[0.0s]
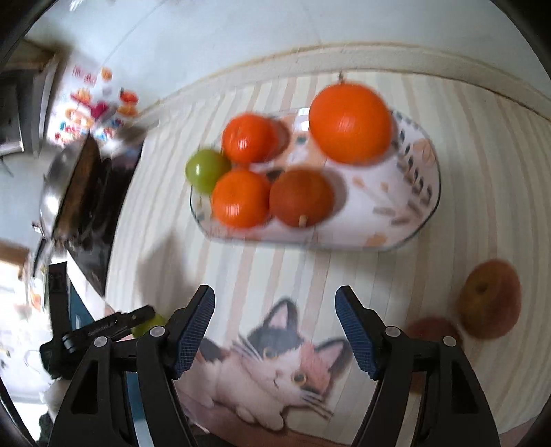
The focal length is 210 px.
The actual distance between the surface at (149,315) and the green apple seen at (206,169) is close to 0.188 m.
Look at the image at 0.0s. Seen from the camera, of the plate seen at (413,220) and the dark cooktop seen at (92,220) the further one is the dark cooktop.
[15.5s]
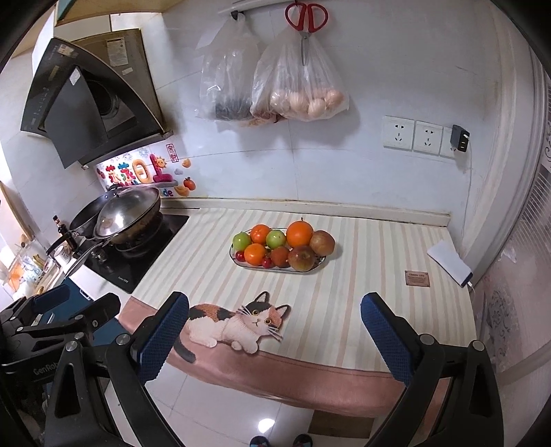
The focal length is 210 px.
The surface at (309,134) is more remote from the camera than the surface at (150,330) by 0.479 m.
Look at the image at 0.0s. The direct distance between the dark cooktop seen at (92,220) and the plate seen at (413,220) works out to 0.612 m.
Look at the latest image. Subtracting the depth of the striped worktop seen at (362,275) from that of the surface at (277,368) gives -0.137 m.
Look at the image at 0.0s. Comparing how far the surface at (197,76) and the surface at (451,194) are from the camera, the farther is the surface at (197,76).
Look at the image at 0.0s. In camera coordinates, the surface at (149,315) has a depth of 0.217 m.
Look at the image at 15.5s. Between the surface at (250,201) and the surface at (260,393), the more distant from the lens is the surface at (250,201).
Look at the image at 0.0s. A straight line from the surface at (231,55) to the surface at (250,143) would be 0.215 m long.
